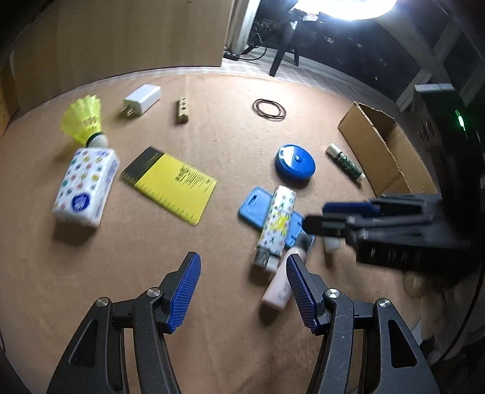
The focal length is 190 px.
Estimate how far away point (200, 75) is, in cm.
27.2
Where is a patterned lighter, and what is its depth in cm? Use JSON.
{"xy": [270, 246], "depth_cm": 15.2}
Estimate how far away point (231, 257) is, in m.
0.156
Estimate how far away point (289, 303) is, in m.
0.148
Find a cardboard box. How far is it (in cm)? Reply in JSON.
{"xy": [393, 167], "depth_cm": 19.6}
